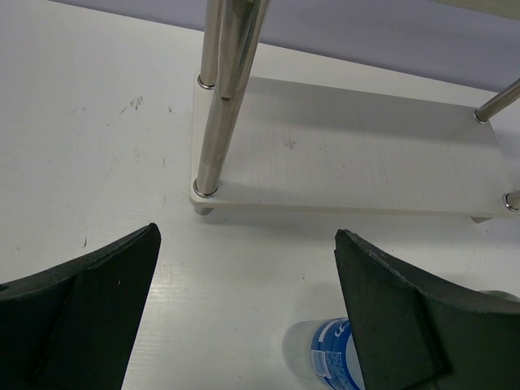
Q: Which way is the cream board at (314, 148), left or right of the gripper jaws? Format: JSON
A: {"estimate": "right"}
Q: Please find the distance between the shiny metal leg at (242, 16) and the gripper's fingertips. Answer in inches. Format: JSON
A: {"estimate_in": 4.4}
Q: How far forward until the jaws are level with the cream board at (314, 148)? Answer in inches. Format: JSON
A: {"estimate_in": 9.7}
